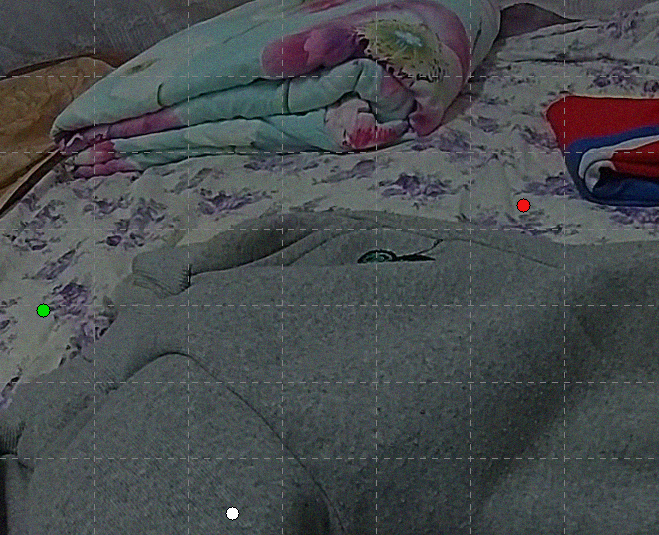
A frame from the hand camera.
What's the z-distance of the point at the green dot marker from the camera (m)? 0.413
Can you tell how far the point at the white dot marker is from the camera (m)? 0.142
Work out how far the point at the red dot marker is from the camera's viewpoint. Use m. 0.429
